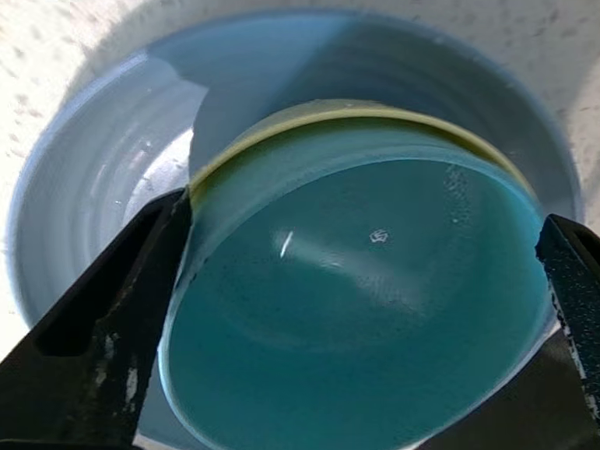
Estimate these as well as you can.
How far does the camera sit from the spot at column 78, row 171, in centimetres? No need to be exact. 16 centimetres, roughly.
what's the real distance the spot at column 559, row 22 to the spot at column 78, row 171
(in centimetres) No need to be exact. Looks like 16 centimetres.
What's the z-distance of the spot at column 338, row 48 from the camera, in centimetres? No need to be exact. Roughly 15 centimetres.
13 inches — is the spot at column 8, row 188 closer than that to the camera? yep
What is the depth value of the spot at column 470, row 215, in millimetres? About 156 millimetres.
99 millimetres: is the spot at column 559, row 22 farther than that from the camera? yep
